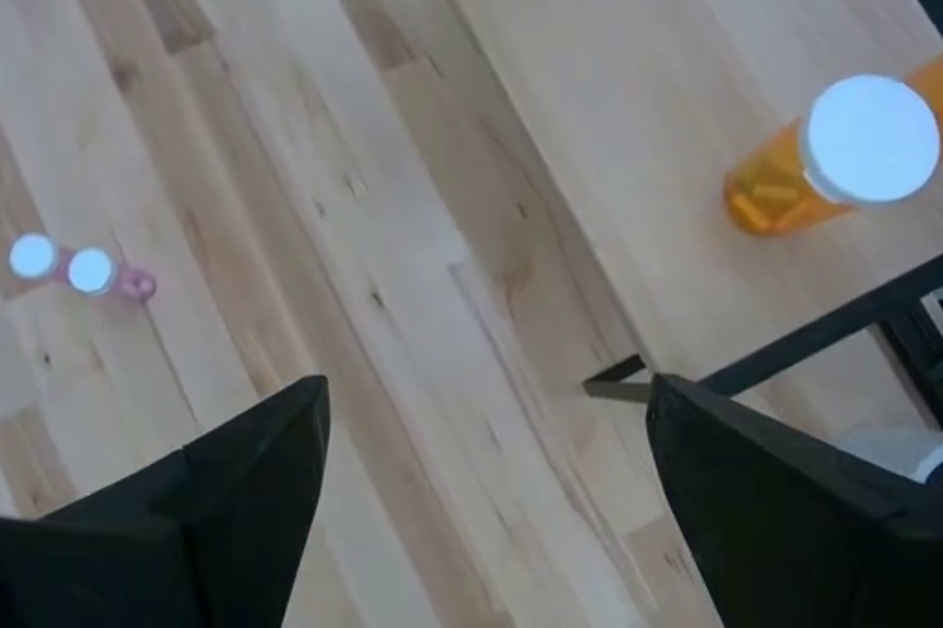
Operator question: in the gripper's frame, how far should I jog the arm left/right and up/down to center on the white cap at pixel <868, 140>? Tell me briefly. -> Go 13.7 cm right and 3.5 cm up.
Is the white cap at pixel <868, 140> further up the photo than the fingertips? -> Yes.
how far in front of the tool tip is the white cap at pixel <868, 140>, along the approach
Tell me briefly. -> 11.2 cm ahead.
